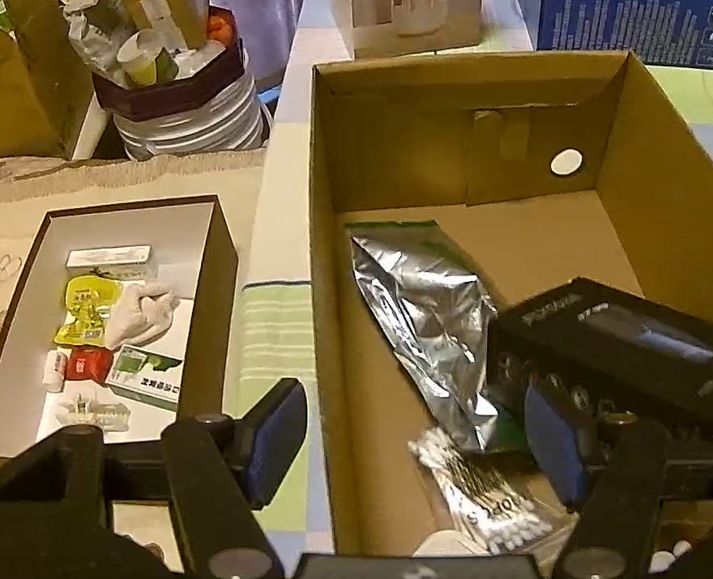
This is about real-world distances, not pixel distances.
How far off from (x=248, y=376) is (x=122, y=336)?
1.285ft

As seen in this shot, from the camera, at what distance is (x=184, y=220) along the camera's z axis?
729 mm

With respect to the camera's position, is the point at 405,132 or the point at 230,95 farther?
the point at 230,95

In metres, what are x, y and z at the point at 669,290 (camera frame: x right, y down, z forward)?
(0.196, 0.003, 0.346)

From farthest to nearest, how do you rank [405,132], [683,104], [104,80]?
[104,80] > [683,104] > [405,132]

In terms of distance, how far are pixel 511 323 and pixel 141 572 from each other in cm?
23.9

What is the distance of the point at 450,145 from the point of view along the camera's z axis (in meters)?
0.400

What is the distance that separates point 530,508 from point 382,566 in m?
0.256

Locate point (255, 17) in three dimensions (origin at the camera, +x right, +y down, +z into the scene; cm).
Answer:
(-29.3, -74.5, 154.2)

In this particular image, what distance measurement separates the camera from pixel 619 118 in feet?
1.239

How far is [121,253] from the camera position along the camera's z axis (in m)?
0.758

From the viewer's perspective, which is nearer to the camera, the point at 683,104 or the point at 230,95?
the point at 683,104

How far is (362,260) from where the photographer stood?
0.371 metres

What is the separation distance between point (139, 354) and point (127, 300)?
0.083 m

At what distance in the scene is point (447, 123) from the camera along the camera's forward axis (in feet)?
1.262

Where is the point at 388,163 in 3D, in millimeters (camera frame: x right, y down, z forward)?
(22, -87, 412)

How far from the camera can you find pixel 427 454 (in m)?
0.311

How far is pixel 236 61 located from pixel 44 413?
2.399ft

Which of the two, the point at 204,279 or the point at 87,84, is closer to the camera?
the point at 204,279

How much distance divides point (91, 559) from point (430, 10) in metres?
0.571

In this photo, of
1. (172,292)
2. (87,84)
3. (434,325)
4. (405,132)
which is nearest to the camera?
(434,325)

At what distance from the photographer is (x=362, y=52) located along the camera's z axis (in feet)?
1.849

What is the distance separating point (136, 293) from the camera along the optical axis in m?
0.730
